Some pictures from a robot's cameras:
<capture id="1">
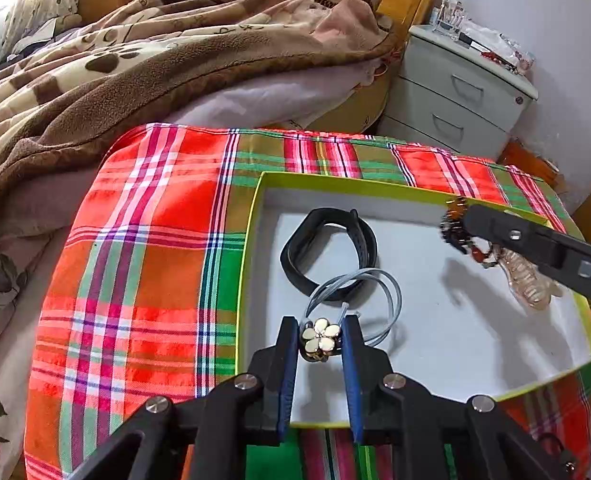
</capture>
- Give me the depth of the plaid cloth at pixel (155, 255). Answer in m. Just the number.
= 0.173
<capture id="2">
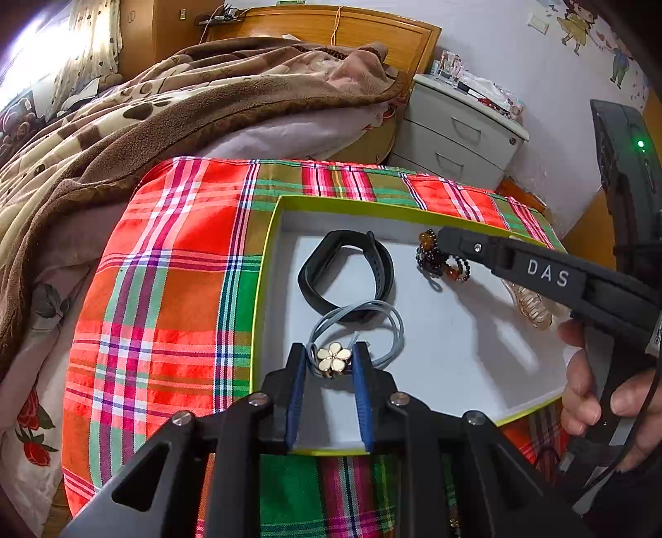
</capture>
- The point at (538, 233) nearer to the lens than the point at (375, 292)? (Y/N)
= N
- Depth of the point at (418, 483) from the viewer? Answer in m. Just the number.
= 0.044
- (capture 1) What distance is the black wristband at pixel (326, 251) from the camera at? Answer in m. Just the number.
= 0.193
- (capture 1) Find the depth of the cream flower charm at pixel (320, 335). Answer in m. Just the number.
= 0.123
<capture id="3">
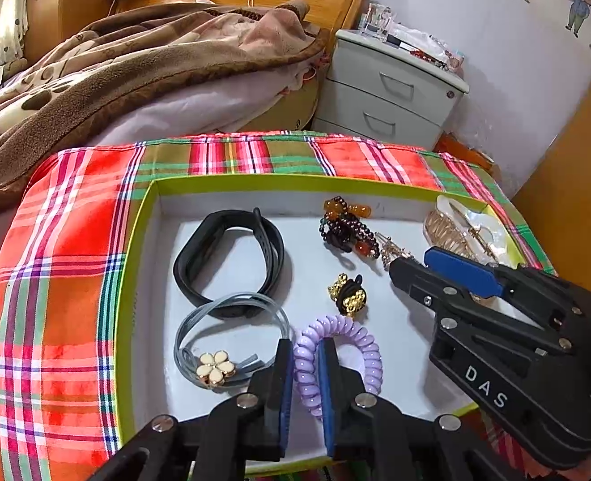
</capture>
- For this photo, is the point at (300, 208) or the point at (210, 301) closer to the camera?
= point at (210, 301)
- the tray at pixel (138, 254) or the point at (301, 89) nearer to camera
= tray at pixel (138, 254)
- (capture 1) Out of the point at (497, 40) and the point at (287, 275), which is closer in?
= point at (287, 275)
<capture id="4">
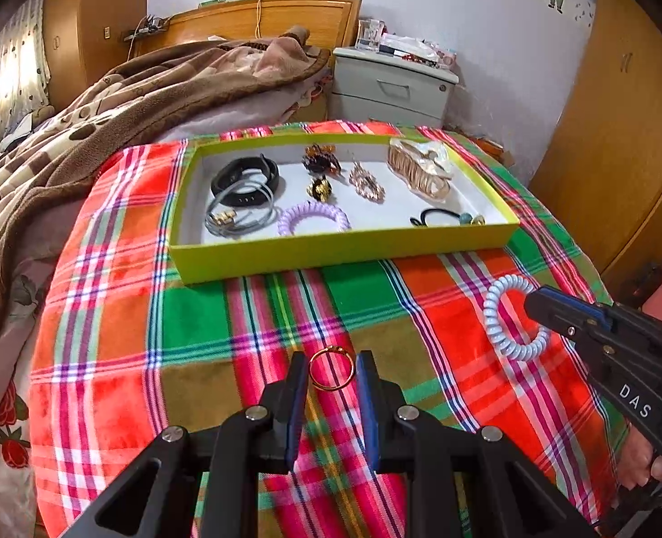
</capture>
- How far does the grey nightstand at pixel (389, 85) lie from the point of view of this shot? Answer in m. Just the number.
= 0.734
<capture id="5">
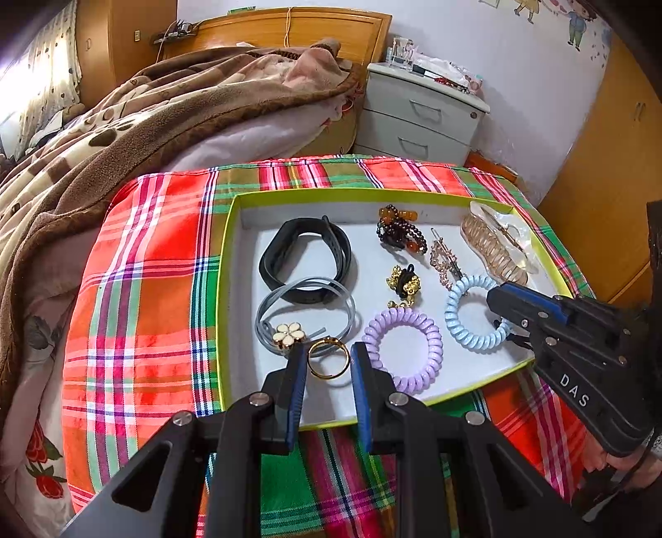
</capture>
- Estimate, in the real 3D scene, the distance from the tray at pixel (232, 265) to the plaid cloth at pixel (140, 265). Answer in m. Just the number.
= 0.079
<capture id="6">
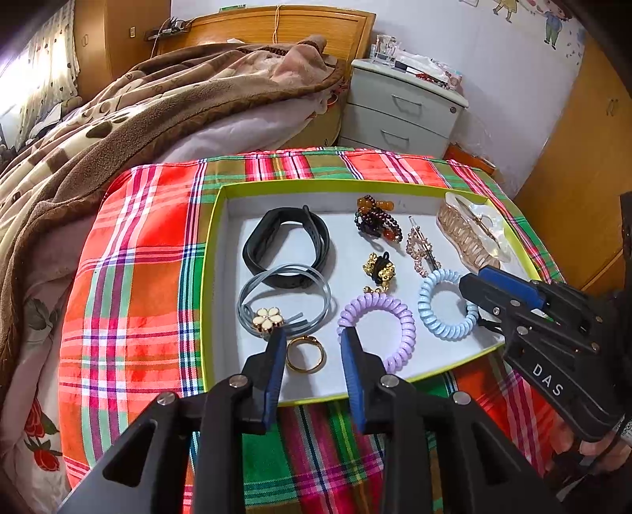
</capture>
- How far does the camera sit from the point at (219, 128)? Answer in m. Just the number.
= 0.348
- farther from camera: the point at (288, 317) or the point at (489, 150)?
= point at (489, 150)
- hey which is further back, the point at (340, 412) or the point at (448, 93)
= point at (448, 93)
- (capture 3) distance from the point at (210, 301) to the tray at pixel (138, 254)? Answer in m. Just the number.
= 0.044
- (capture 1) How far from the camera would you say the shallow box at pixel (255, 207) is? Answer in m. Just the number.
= 0.175
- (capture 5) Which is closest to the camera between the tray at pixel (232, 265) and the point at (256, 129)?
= tray at pixel (232, 265)
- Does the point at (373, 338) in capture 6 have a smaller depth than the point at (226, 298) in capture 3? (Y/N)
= N
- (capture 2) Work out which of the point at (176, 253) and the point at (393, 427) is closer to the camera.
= point at (393, 427)
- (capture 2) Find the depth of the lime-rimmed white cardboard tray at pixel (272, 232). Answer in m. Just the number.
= 0.145
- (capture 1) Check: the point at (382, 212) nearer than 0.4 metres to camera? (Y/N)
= Y
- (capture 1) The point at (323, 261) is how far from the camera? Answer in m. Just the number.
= 0.188
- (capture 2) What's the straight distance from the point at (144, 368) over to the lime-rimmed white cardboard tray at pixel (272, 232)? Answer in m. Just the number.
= 0.112
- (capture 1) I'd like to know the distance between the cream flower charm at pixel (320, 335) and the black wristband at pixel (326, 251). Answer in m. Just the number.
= 0.079
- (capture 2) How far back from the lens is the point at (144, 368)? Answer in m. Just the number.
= 0.112
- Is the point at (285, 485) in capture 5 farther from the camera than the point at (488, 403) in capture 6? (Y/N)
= N
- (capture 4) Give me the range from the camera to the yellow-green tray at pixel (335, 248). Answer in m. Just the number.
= 0.174
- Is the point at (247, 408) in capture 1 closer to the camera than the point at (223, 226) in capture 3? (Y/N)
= Y
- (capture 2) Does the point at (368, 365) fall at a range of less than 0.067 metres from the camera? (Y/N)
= N
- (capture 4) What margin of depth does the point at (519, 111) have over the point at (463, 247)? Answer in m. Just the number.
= 0.727
